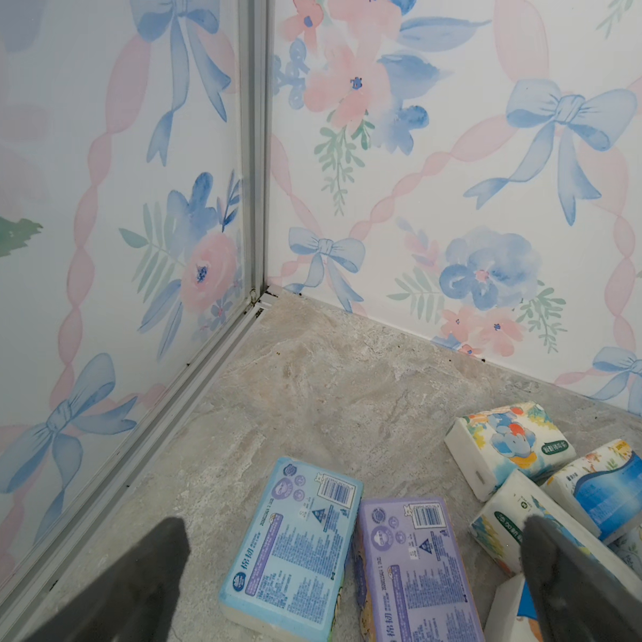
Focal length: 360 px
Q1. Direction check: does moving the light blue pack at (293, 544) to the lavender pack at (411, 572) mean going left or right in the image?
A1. right

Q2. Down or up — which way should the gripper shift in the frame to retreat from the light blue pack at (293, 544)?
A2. up

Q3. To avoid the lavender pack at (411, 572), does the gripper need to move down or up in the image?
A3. up

